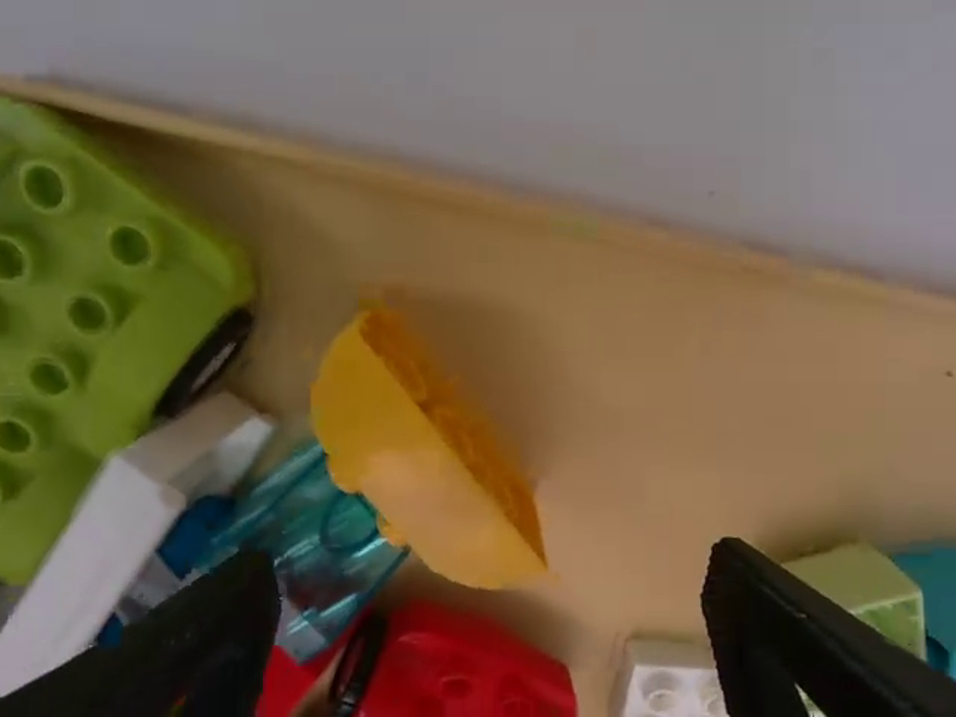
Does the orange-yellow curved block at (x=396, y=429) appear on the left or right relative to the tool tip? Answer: Left.
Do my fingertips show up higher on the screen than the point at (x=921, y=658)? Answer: Yes.
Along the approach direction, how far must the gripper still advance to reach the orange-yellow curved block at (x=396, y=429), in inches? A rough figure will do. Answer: About 1 inch.
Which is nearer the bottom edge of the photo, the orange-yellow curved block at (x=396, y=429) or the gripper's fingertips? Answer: The gripper's fingertips are closer to the bottom edge than the orange-yellow curved block at (x=396, y=429).
